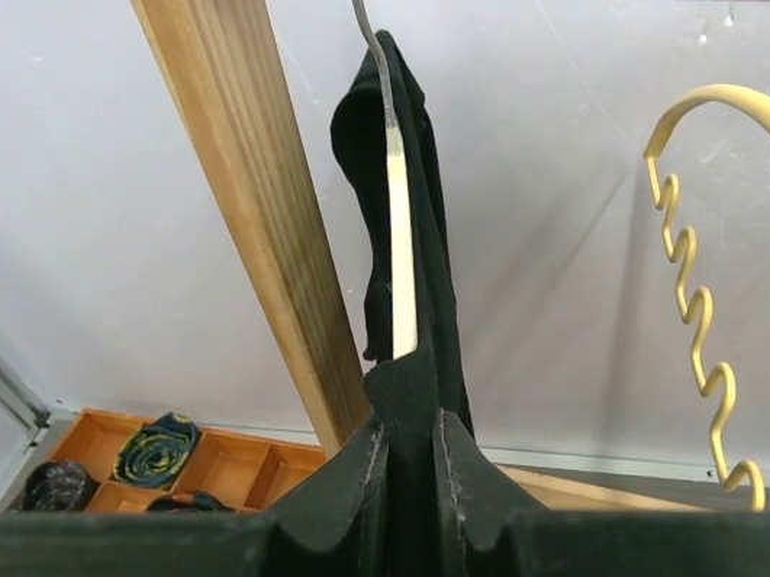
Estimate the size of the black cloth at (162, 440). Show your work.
True span ≈ 9.0 cm
Opposite edges: (136, 485), (178, 414)
Span in the image = √((178 − 136)² + (485 − 414)²) = 82 px
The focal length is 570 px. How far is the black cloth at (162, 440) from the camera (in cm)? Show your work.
Distance from the camera = focal length × true span / span in the image = 570 × 9.0 / 82 = 62.6 cm
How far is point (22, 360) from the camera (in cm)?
70.9
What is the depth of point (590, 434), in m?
0.660
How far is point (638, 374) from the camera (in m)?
0.573
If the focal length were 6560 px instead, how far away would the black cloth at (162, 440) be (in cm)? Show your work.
Distance from the camera = focal length × true span / span in the image = 6560 × 9.0 / 82 = 720.0 cm
